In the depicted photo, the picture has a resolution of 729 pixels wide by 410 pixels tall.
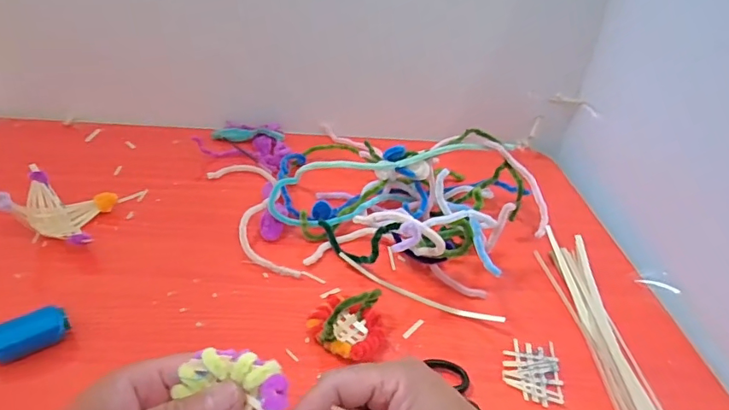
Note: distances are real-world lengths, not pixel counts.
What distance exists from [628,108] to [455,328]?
13.35 inches

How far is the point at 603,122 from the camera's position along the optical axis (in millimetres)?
618

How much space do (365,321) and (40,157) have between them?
43.1 cm

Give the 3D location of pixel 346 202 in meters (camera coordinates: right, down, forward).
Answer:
(-0.021, -0.002, 0.527)

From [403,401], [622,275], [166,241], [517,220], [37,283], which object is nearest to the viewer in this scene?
[403,401]

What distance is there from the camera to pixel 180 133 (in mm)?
621

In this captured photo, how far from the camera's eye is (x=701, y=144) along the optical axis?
452mm

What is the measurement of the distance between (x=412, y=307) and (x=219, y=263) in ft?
0.588

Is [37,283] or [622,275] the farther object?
[622,275]

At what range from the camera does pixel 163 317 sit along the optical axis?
1.276 feet

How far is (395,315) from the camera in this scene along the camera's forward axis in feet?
1.372

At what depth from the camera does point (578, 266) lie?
0.484 m

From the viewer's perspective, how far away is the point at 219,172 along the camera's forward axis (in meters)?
0.558

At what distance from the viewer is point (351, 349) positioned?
14.62 inches

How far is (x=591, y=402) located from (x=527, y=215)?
0.225m

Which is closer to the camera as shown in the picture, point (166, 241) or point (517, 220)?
point (166, 241)

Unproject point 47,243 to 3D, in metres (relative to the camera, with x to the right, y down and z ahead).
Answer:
(-0.294, 0.035, 0.434)

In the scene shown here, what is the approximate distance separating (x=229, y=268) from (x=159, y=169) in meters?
0.197

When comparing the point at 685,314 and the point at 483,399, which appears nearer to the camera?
the point at 483,399

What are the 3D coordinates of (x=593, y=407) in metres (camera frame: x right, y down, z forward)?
(0.171, 0.152, 0.376)

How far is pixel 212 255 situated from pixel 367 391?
0.808 ft

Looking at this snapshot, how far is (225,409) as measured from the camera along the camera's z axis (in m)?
0.195

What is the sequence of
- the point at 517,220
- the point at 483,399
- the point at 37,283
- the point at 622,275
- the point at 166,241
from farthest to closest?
1. the point at 517,220
2. the point at 622,275
3. the point at 166,241
4. the point at 37,283
5. the point at 483,399
